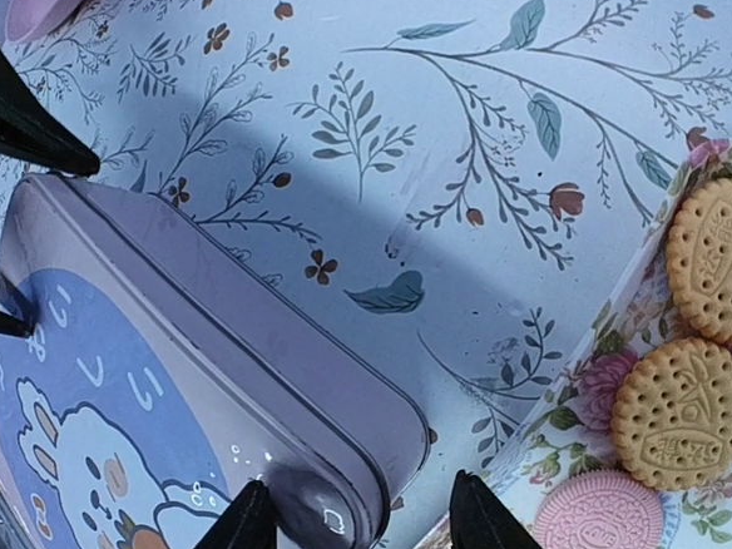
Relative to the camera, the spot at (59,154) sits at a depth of 137 millimeters.
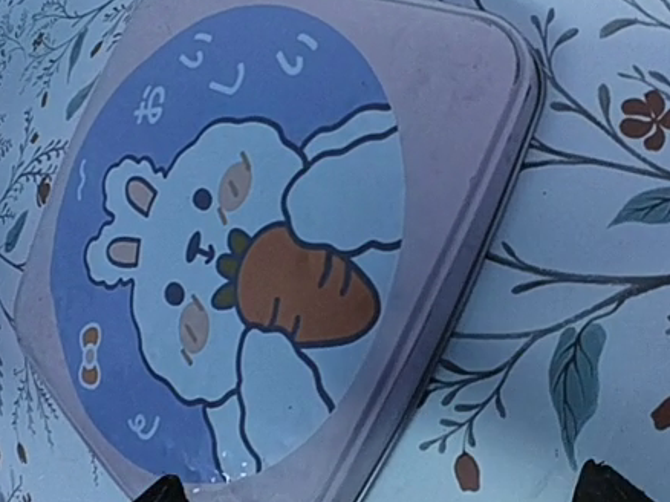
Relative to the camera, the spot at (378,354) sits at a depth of 122 millimeters.
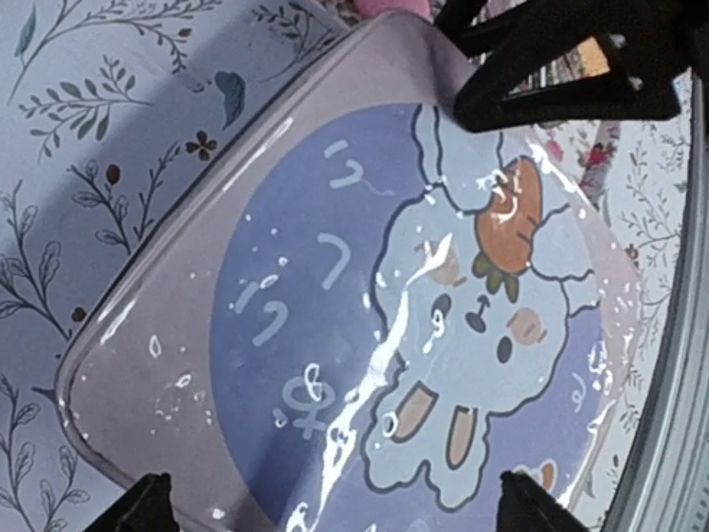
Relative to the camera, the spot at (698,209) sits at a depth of 365 millimeters.
